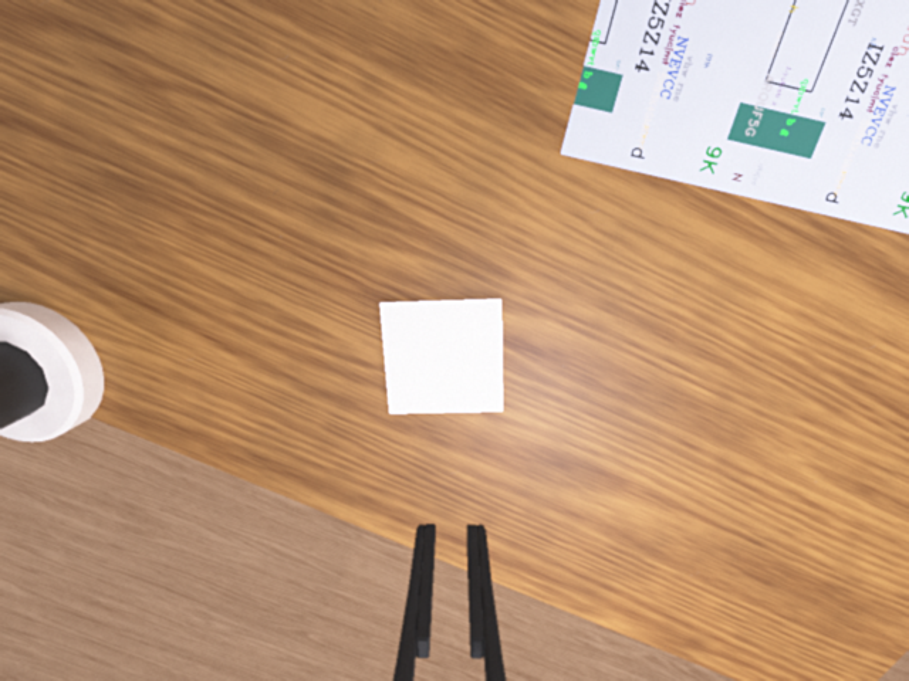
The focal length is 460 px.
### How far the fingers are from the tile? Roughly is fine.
0.19 m

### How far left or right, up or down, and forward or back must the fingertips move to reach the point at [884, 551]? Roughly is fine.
right by 0.30 m, then down by 0.17 m, then forward by 0.17 m

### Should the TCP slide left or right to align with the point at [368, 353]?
left

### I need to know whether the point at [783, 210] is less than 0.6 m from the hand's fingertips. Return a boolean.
true

